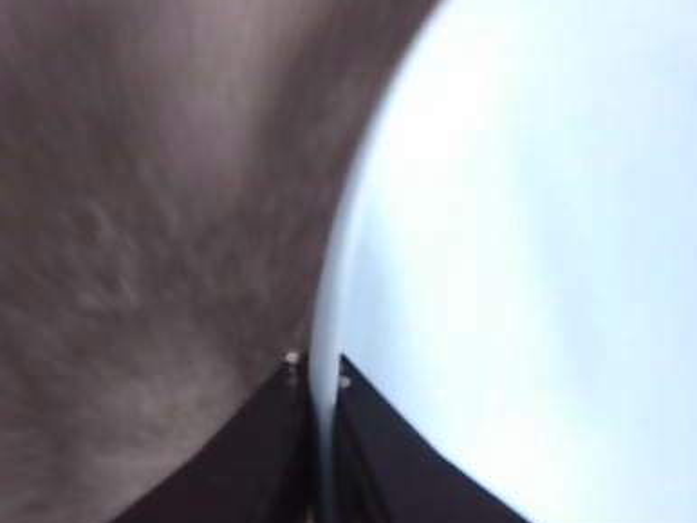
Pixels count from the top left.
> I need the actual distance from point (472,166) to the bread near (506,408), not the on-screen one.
Not in this picture.
> Locate the plate with one point.
(611,199)
